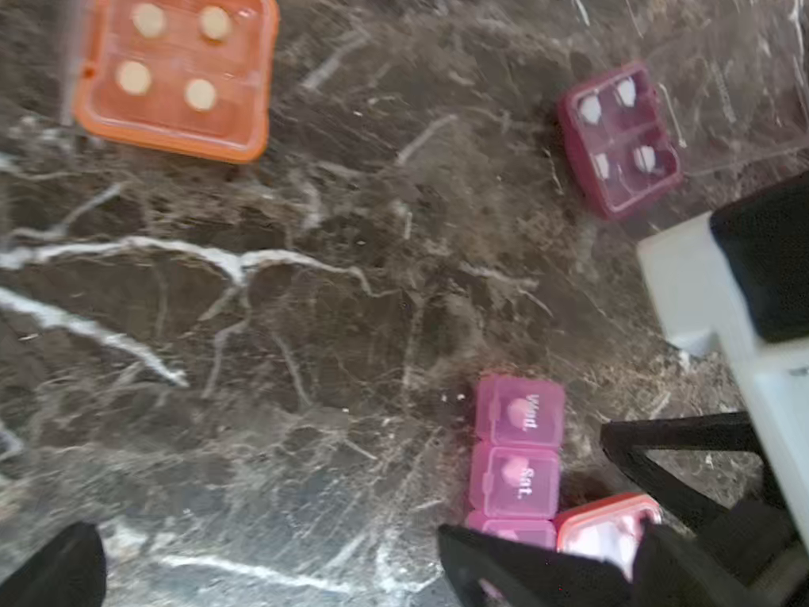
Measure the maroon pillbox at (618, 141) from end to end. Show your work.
Actual span ≈ 6.9 cm
Endpoints: (594, 77), (642, 204)
Span in pixels = √((642 − 594)² + (204 − 77)²) = 136 px
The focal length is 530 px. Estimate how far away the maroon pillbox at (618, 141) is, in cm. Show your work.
Distance from the camera = focal length × actual span ÷ span in pixels = 530 × 6.9 ÷ 136 = 26.9 cm
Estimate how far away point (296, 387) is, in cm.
22.4
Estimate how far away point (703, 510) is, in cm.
20.6
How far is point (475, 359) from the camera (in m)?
0.259
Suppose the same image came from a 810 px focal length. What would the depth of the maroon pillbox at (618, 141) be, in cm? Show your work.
Distance from the camera = focal length × actual span ÷ span in pixels = 810 × 6.9 ÷ 136 = 41.1 cm
